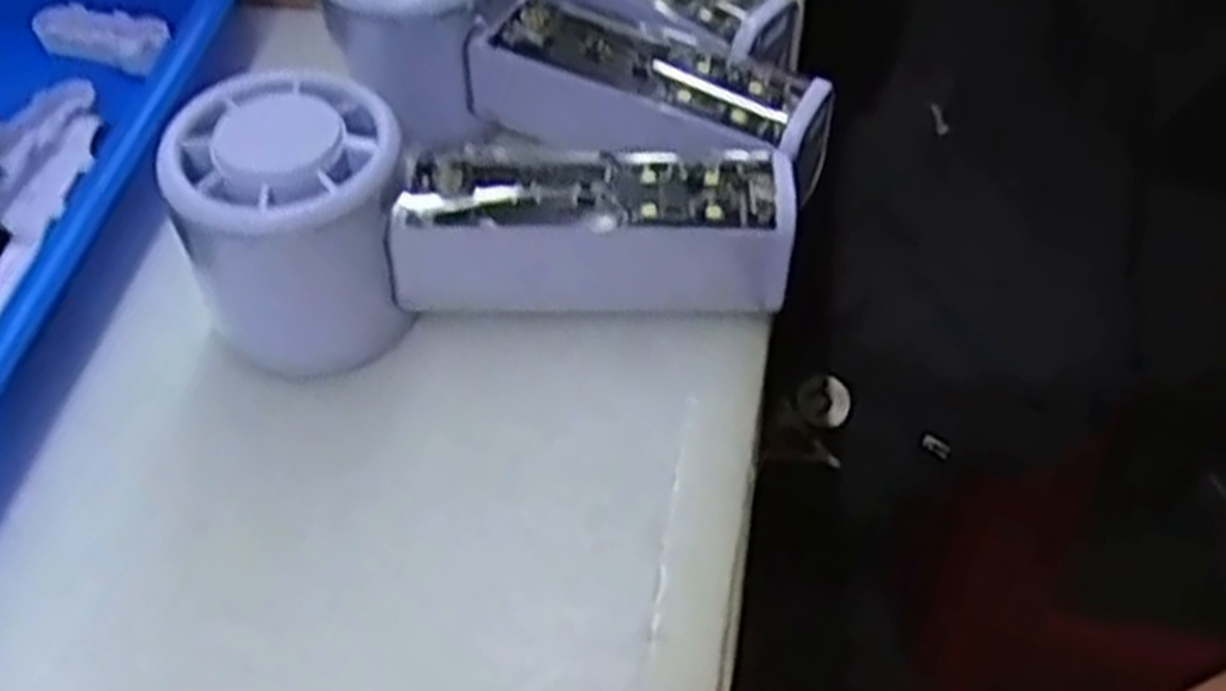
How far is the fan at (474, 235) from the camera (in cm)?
31.8
